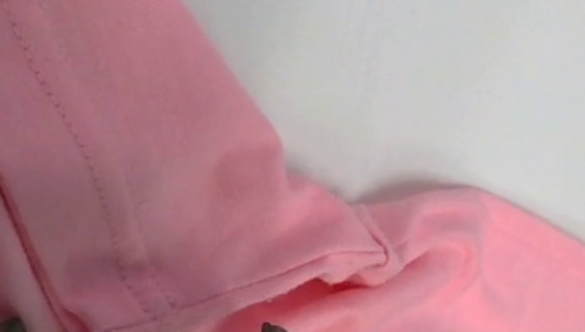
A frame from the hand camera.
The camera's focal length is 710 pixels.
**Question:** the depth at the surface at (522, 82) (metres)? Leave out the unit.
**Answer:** 0.237

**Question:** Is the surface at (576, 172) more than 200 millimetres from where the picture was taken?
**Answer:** Yes.

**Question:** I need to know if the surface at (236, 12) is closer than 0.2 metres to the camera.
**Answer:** Yes.

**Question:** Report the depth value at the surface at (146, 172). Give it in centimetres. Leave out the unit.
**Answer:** 15.3

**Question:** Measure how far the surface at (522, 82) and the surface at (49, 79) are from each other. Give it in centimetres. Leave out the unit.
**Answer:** 15.3

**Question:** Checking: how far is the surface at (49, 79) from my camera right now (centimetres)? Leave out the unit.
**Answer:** 13.5

